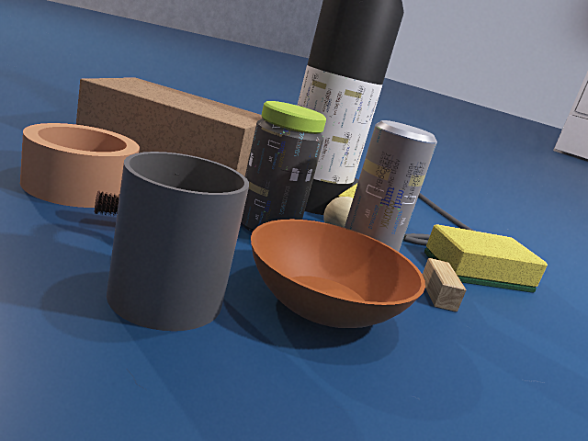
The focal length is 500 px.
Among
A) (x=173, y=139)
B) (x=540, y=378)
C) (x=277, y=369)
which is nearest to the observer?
(x=277, y=369)

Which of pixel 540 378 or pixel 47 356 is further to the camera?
pixel 540 378

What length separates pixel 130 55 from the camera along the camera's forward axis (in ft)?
5.184

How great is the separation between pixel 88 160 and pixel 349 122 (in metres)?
0.269

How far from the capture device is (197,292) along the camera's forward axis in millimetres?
300

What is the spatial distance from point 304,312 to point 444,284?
0.147 metres

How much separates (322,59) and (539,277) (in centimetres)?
31.7

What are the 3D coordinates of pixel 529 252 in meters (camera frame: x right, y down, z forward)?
(0.247, 0.033, 0.521)

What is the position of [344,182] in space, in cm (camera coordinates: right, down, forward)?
(5.8, -4.4, 57.3)

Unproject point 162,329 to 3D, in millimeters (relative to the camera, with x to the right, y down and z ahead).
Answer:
(-80, 66, 301)

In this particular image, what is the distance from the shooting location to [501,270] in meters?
0.492

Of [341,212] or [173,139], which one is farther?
[173,139]

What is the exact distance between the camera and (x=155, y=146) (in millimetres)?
550

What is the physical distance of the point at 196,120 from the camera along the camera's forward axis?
0.530 meters

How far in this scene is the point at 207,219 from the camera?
282 mm

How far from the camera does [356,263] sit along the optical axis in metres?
0.418

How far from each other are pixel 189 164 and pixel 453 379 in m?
0.227

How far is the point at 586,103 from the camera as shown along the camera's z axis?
6.641 feet

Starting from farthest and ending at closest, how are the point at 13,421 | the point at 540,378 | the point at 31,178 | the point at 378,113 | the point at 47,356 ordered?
the point at 378,113, the point at 31,178, the point at 540,378, the point at 47,356, the point at 13,421

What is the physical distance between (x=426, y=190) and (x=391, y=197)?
443 mm

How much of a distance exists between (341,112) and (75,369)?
0.377 m

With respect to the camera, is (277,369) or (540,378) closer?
(277,369)

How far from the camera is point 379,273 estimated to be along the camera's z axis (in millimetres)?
406
